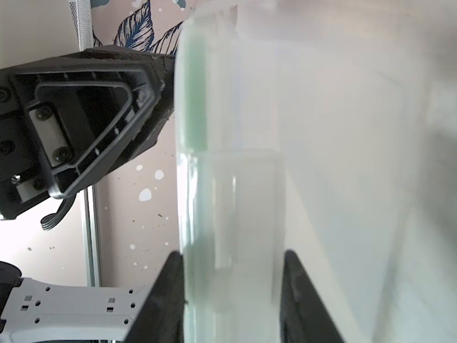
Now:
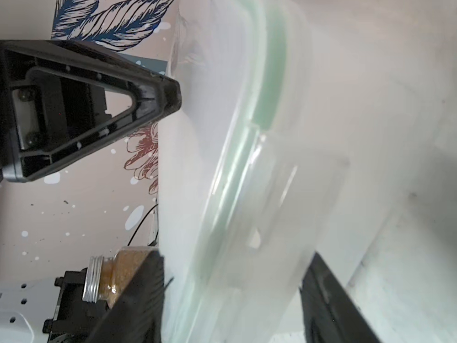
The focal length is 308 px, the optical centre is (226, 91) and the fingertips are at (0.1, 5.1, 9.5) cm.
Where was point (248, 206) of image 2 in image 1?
[204, 220]
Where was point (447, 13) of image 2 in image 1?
out of view
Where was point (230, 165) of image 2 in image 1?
[183, 187]
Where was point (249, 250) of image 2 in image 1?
[219, 259]
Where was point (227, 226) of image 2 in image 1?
[193, 240]
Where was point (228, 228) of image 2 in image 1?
[194, 242]
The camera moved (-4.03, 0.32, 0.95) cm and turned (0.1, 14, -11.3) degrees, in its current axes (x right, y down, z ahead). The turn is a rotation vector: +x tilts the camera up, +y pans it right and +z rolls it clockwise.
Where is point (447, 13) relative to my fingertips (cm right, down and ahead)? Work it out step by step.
Same point in image 1: out of view, so can't triangulate
Depth ≈ 10.8 cm
Right of the camera ≈ 7.7 cm
Down from the camera ≈ -2.5 cm
From the fingertips = (right, down, depth) − fingertips = (7.7, -2.5, 10.8) − (0.1, 5.1, 9.5) = (7.6, -7.6, 1.3) cm
Between the fingers? no
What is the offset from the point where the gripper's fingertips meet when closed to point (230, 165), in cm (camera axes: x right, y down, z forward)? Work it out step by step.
Same point in image 1: (183, 187)
Lens distortion: small
Corrected for the turn = (183, 187) rotated by (-0.1, -14, 11.3) degrees = (82, 176)
Shift in x = 82 − 230 = -148 px
Pixels from centre = 82 − 226 = -144 px
Depth = (focal length × move right − pixels from centre × move ahead) / shift = (308 × (-4.03) − (-144) × 0.95) / (-148) = (-1241.24 − (-136.8)) / (-148) = -1104.44 / (-148) = 7.5 cm
Right of the camera = (x − centre x) × depth / focal length = (230 − 226) × 7.5 / 308 = 0.1 cm
Down from the camera = (y − centre y) × depth / focal length = (165 − 91) × 7.5 / 308 = 1.8 cm
From the fingertips = (right, down, depth) − fingertips = (0.1, 1.8, 7.5) − (0.1, 5.1, 9.5) = (0.0, -3.3, -2.0) cm
Between the fingers? no
